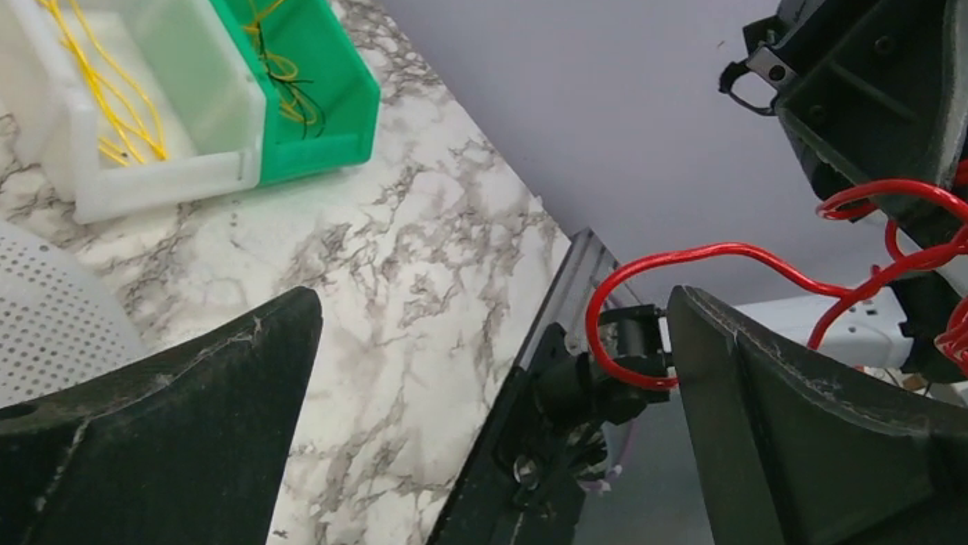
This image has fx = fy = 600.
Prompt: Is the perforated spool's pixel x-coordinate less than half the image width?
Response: yes

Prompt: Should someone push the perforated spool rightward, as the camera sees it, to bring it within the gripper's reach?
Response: yes

